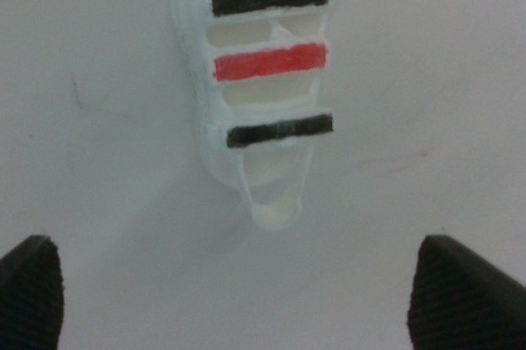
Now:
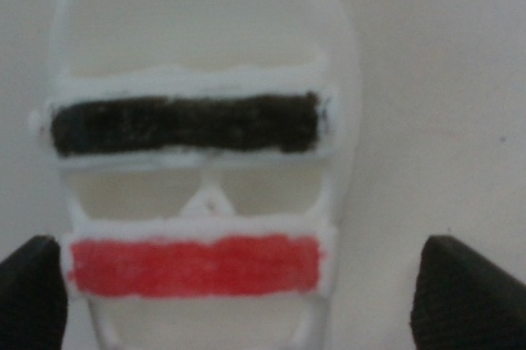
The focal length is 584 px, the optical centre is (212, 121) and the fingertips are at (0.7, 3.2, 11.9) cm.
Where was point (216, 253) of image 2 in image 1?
[292, 52]
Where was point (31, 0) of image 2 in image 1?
out of view
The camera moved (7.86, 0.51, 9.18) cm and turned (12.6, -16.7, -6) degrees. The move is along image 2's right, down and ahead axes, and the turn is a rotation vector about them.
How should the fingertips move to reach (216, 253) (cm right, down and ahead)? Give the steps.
Same point in image 1: (292, 52)
Lens distortion: small
Corrected for the turn = (292, 52) rotated by (-12.6, 16.7, 6) degrees = (479, 200)
Parallax in x = 479 - 216 = 263 px
Pixels from centre = 479 - 212 = 267 px
Depth = (focal length × move right - pixels from centre × move ahead) / parallax = (584 × 7.86 - 267 × 9.18) / 263 = (4590.24 - 2451.06) / 263 = 2139.18 / 263 = 8.1 cm
Right of the camera = (x - centre x) × depth / focal length = (216 - 212) × 8.1 / 584 = 0.1 cm
Down from the camera = (y - centre y) × depth / focal length = (253 - 121) × 8.1 / 584 = 1.8 cm
Offset = (right, down, depth) - fingertips = (0.1, 1.8, 8.1) - (0.7, 3.2, 11.9) = (-0.6, -1.4, -3.8) cm
Is that point where the fingertips would close? no
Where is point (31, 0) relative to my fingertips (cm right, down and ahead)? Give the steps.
Same point in image 1: out of view, so can't triangulate
Estimated depth ≈ 10.8 cm
Right of the camera = (x - centre x) × depth / focal length = (31 - 212) × 10.8 / 584 = -3.3 cm
Down from the camera = (y - centre y) × depth / focal length = (0 - 121) × 10.8 / 584 = -2.2 cm
Offset = (right, down, depth) - fingertips = (-3.3, -2.2, 10.8) - (0.7, 3.2, 11.9) = (-4.0, -5.4, -1.1) cm
Is that point where the fingertips would close? no
